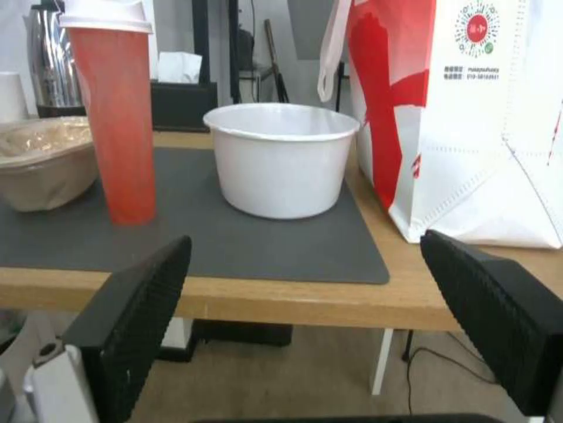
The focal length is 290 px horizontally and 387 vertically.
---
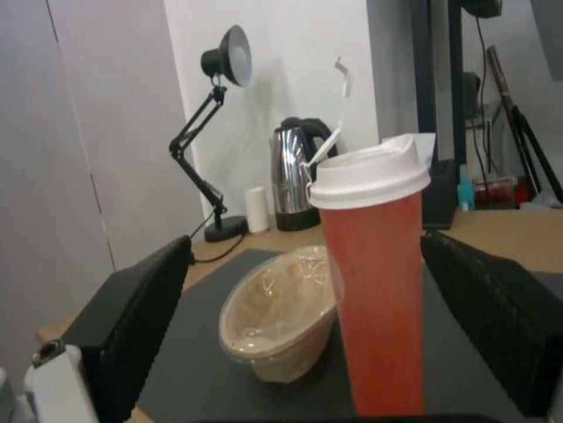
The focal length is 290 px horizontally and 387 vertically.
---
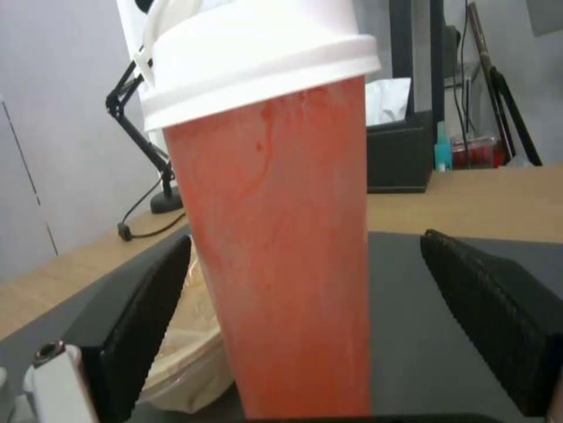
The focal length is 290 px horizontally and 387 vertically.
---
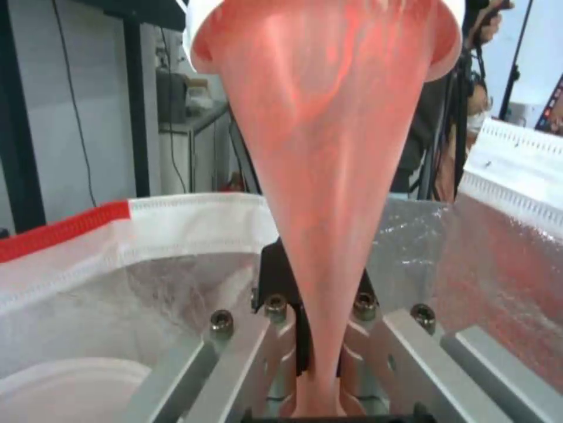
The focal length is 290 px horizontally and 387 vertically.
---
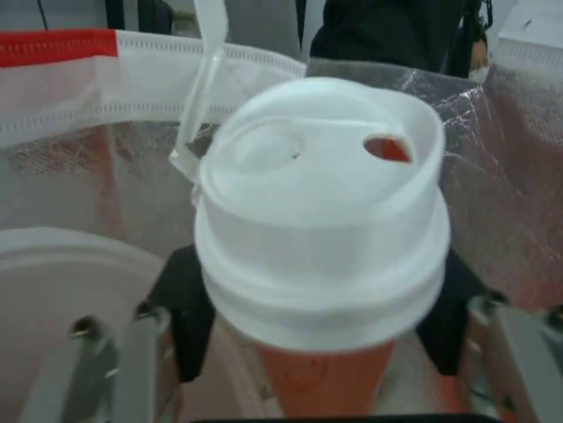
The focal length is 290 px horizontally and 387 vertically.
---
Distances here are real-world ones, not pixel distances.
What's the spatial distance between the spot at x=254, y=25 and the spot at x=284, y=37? approximately 209 mm
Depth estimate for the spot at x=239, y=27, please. approximately 1570 mm
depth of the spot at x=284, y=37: approximately 1362 mm
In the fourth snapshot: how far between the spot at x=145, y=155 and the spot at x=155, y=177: approximately 300 mm
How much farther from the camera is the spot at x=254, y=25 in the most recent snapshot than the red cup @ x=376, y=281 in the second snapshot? 1276 mm
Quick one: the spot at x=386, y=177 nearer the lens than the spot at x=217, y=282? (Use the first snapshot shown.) nope
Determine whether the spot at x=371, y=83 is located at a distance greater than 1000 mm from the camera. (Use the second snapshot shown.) nope
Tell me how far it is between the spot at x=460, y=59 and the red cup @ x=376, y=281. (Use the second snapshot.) approximately 1263 mm
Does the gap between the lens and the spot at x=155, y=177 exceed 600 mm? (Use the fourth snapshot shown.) yep
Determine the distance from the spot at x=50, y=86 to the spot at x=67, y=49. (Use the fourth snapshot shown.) approximately 114 mm
